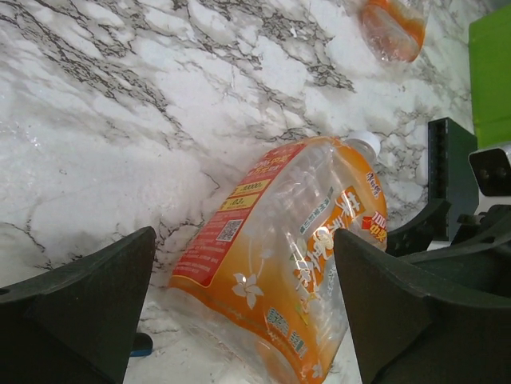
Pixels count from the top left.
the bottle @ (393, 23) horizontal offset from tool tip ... Right 14.7 centimeters.
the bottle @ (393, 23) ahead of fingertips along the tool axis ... 26.1 centimeters.
